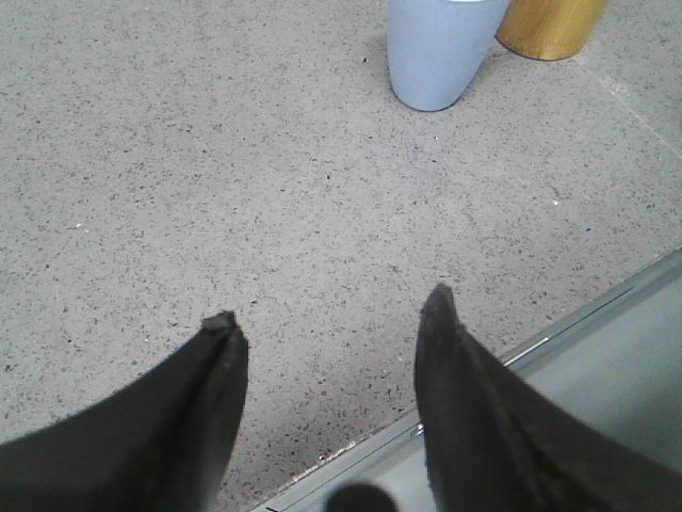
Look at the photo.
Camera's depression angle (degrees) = 63
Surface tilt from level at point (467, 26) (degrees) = 82
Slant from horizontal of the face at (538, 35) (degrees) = 89
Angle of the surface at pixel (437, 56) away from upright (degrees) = 8
